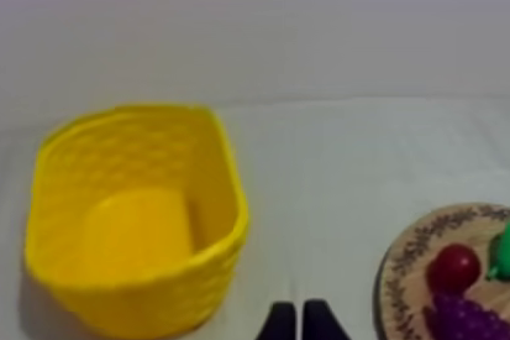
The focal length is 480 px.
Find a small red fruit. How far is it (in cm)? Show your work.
Location: (452, 273)
Edge pixels: (437, 255), (469, 287)
Span in pixels = sqrt((469 - 437)^2 + (287 - 255)^2) = 45 px
Real span: about 4.8 cm
Distance from the camera = focal length * real span / span in pixels = 480 * 4.8 / 45 = 51.2 cm
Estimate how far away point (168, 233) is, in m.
0.51
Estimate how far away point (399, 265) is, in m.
0.51
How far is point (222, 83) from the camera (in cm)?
67.9
